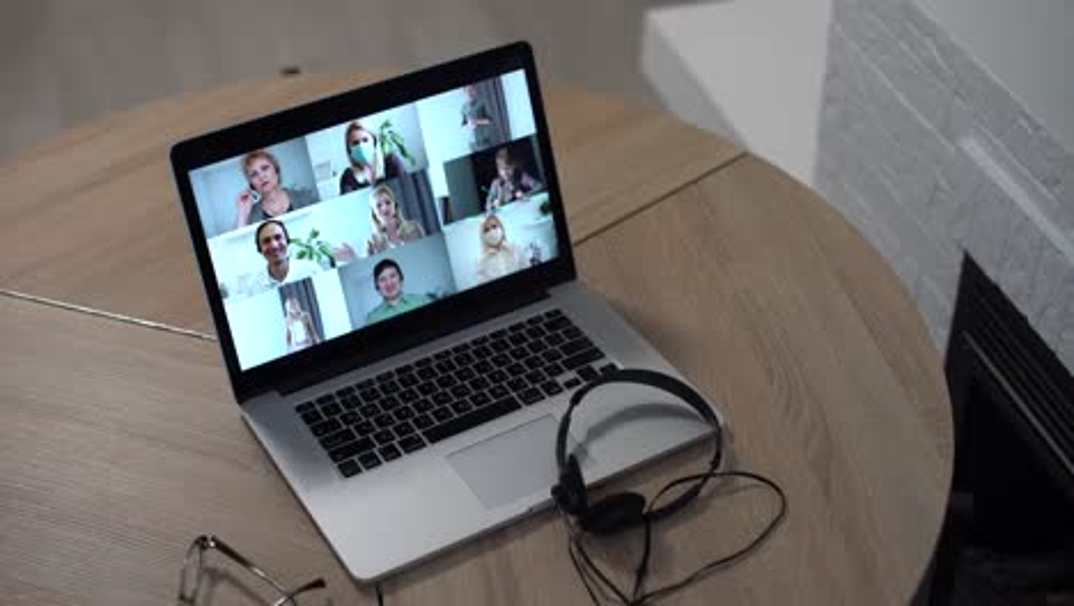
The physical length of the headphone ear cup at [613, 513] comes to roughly 0.06 m.
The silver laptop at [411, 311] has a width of 0.35 m.
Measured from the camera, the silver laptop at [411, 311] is 2.20 m away.
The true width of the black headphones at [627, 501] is 0.15 m.
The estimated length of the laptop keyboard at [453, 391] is 0.28 m.
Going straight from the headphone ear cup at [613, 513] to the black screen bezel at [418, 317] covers 0.33 m.
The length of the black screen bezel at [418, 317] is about 0.37 m.
